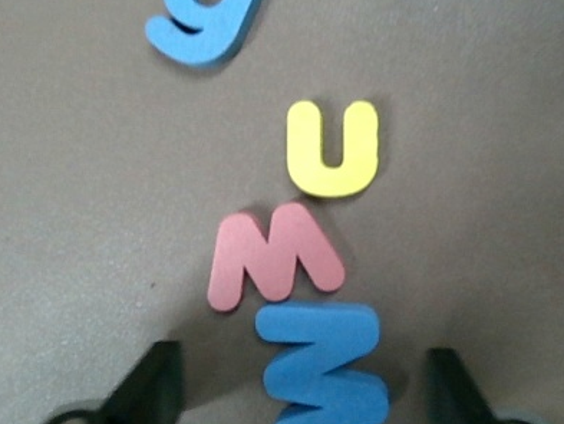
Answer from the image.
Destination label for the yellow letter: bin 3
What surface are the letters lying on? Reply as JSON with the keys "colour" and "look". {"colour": "grey", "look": "plain and flat"}
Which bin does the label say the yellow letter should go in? Bin 3
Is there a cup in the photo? No, there is no cup in view.
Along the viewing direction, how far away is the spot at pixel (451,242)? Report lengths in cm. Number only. 14.4
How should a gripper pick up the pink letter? Close the fingers gently around its outer sides, taking care not to bump the letters next to it.
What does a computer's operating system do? It manages the computer's hardware and lets other programs run on it.
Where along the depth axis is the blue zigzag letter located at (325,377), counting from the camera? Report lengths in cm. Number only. 14.5
